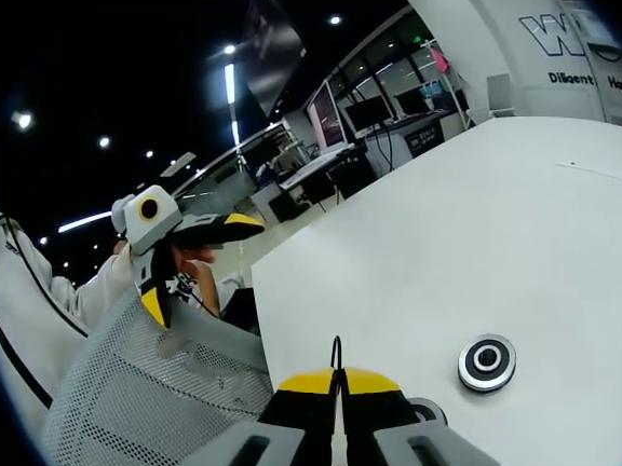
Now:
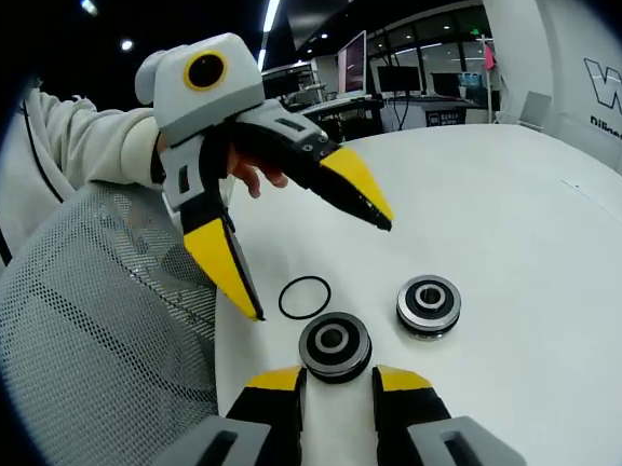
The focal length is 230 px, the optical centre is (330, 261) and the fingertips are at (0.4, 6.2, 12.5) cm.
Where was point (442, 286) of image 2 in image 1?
[496, 344]
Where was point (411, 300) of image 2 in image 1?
[471, 365]
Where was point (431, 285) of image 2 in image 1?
[486, 346]
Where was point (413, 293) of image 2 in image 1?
[471, 359]
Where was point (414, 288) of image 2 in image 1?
[471, 353]
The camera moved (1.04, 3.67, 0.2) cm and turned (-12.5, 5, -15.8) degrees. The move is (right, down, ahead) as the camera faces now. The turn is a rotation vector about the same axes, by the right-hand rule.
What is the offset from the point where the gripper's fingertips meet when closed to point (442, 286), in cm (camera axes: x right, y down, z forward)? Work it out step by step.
In image 1: (496, 344)
Lens distortion: too large to triangulate
Estimated depth: about 13.4 cm
Right of the camera: about 7.1 cm
Down from the camera: about 1.6 cm
From the fingertips = (right, down, depth) - fingertips = (7.1, 1.6, 13.4) - (0.4, 6.2, 12.5) = (6.7, -4.6, 0.9) cm
If I closed now, would that point be between the fingertips? no
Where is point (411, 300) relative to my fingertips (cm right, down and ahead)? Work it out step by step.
In image 1: (471, 365)
Lens distortion: too large to triangulate
Estimated depth: about 13.4 cm
Right of the camera: about 5.0 cm
Down from the camera: about 2.4 cm
From the fingertips = (right, down, depth) - fingertips = (5.0, 2.4, 13.4) - (0.4, 6.2, 12.5) = (4.6, -3.8, 0.9) cm
If I closed now, would that point be between the fingertips? no
